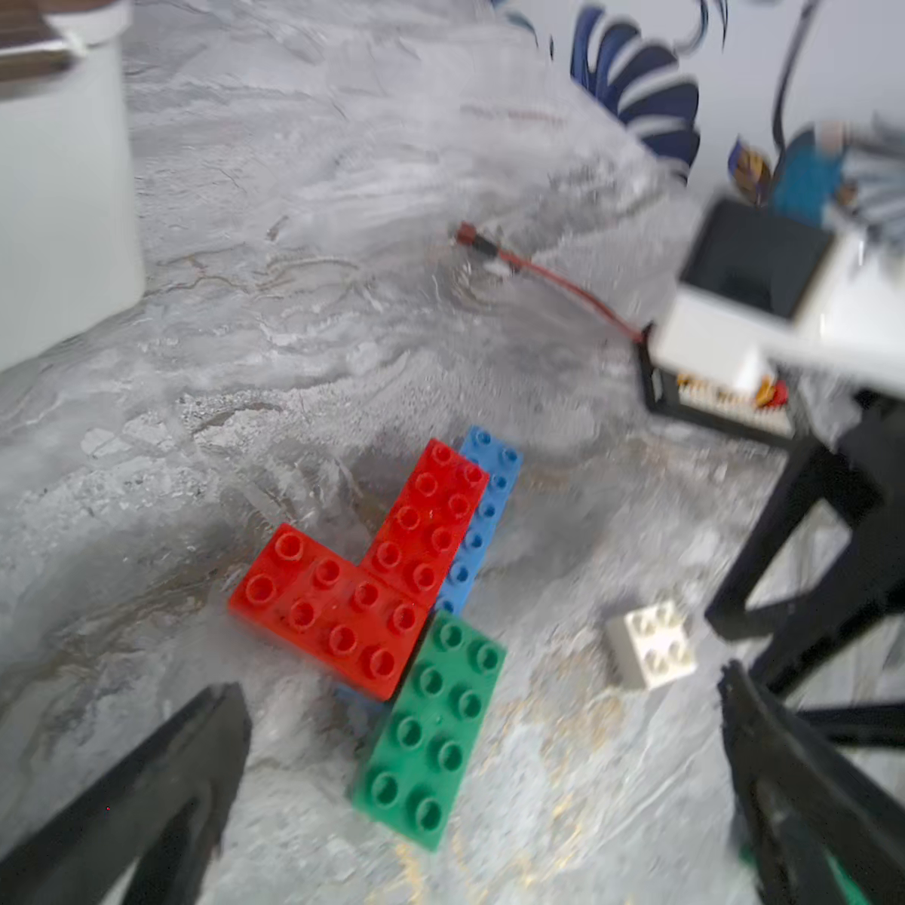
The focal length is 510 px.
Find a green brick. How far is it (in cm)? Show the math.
Position in the image: (408, 783)
Endpoints: (391, 709), (474, 748)
Apparent size = √((474 - 391)² + (748 - 709)²) = 92 px
Physical size ≈ 3.1 cm
Distance = focal length × physical size / apparent size = 510 × 3.1 / 92 = 17.2 cm
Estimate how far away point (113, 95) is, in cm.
15.8
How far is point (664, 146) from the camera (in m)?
0.585
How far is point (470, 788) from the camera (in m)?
0.204
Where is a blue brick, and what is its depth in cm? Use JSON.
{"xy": [458, 579], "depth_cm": 21.5}
